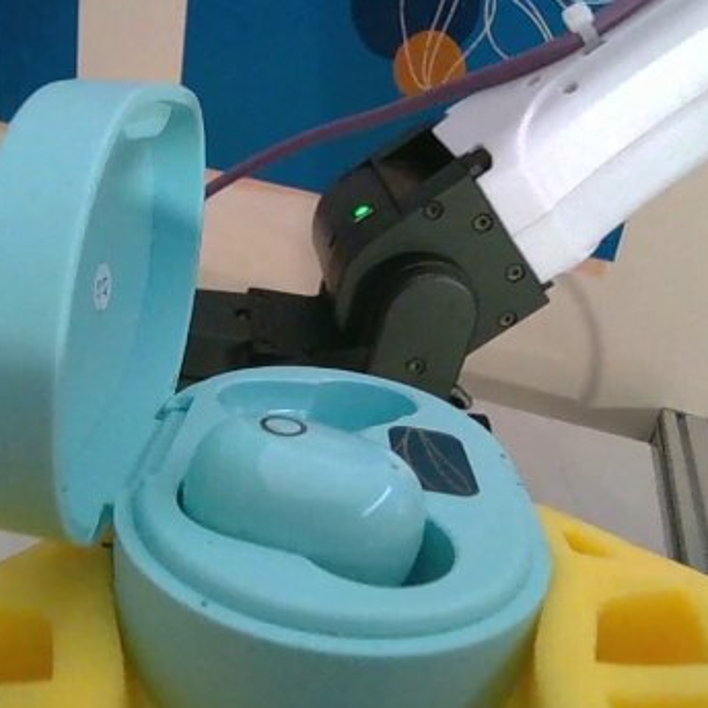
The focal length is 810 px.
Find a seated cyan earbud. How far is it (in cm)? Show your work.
Location: (315, 492)
Edges: (195, 451), (422, 531)
Apparent span = √((422 − 195)² + (531 − 451)²) = 241 px
True span ≈ 2.0 cm
Depth = focal length × true span / apparent span = 810 × 2.0 / 241 = 6.7 cm
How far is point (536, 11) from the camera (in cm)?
65.1
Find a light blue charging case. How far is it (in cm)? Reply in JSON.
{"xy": [266, 653], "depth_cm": 5.7}
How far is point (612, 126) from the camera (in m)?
0.259
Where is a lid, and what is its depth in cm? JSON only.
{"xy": [128, 219], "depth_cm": 8.7}
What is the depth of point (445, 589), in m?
0.062
